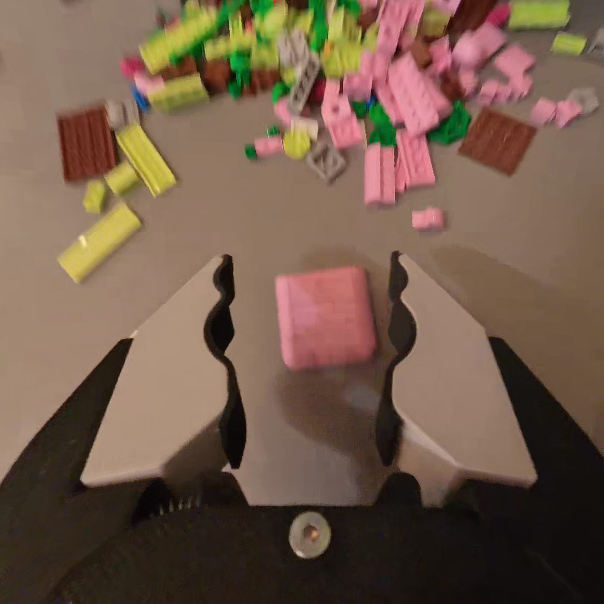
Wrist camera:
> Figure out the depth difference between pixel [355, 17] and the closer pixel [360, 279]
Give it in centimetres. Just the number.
3.4
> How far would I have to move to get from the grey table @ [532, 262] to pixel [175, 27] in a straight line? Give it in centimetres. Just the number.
26.5
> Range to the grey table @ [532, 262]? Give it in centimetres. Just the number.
17.7
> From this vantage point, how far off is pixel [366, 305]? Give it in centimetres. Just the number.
17.3
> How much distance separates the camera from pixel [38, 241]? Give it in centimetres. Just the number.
21.1
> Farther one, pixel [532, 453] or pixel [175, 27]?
pixel [175, 27]
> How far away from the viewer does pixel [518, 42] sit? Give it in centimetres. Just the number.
20.4
